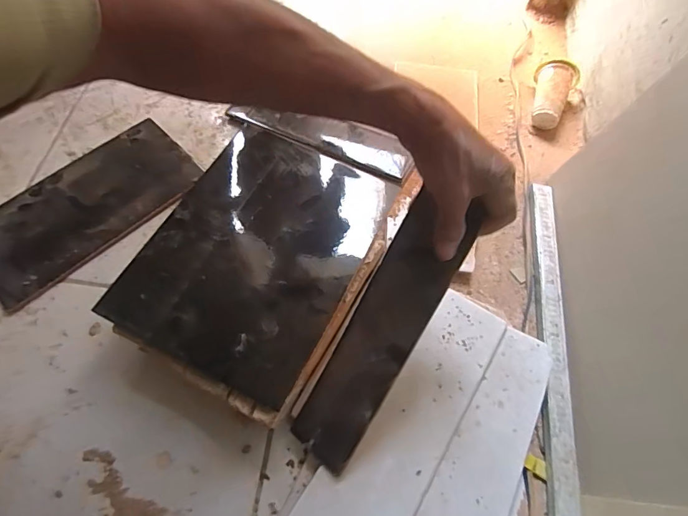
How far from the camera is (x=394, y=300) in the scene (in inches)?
16.07

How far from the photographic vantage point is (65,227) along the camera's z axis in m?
0.568

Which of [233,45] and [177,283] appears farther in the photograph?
[177,283]

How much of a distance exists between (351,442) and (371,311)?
0.430 ft

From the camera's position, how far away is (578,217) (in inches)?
22.17

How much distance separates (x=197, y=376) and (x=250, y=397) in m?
0.057

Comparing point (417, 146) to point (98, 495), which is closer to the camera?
point (417, 146)

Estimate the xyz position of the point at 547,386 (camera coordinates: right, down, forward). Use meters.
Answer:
(0.236, 0.149, 0.490)

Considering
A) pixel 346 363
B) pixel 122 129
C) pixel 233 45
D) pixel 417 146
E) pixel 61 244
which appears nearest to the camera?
pixel 233 45

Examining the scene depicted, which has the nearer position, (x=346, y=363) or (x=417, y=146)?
(x=417, y=146)

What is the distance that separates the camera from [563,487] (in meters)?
0.446

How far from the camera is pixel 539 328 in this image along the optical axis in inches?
20.69

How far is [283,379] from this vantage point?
0.416 meters

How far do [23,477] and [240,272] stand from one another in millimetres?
309

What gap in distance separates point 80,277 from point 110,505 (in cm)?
27.0

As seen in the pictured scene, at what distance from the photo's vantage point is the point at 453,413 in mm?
462

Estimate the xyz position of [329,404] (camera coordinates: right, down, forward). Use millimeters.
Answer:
(-14, 150, 430)

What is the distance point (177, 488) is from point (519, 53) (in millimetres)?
866

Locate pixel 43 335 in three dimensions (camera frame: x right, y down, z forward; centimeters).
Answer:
(-36.1, 9.3, 50.7)

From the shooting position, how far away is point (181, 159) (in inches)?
24.70

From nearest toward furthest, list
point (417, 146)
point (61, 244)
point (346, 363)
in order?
point (417, 146) < point (346, 363) < point (61, 244)

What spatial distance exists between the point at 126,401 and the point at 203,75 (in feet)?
1.263

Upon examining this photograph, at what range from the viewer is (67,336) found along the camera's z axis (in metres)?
0.510
